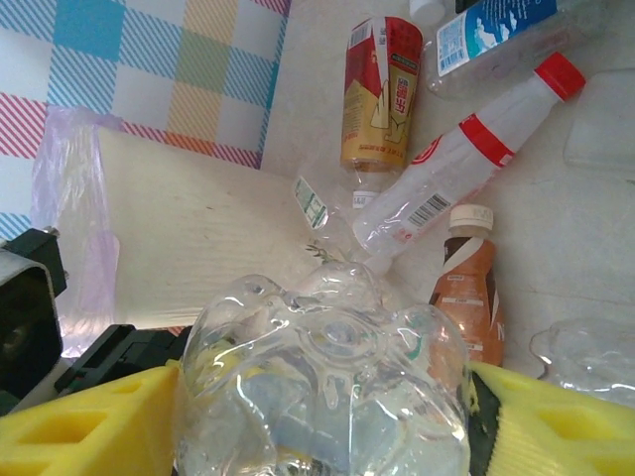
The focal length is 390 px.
Taken left-right from the claw, the brown bottle at column 466, row 293 is located 4 in right.
Measured at the fingertips, my distance to the label at column 314, row 208 is 14 in.
Projected onto the approach axis, the distance from the fingertips to the brown bottle at column 466, row 293 comes to 7 in.
